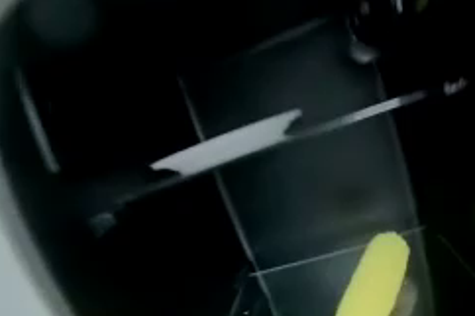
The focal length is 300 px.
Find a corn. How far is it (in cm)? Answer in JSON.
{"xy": [373, 285], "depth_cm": 27.8}
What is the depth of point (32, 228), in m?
0.172
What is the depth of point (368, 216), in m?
0.447
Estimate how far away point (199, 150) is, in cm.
26.1
